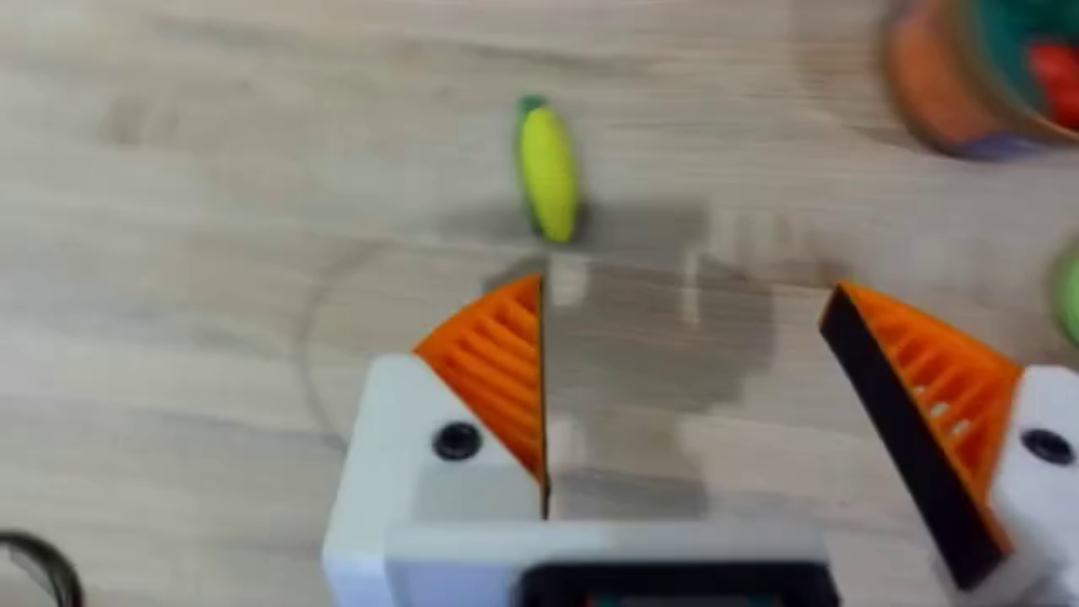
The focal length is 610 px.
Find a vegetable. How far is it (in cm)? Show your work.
Pixel: (543, 167)
Endpoints: (516, 172), (576, 165)
Span in pixels = sqrt((576 - 516)**2 + (172 - 165)**2) = 60 px
True span ~ 3.9 cm
Depth = focal length * true span / span in pixels = 610 * 3.9 / 60 = 39.6 cm
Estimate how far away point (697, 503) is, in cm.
40.6
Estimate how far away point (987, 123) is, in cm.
35.3
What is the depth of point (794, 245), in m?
0.417
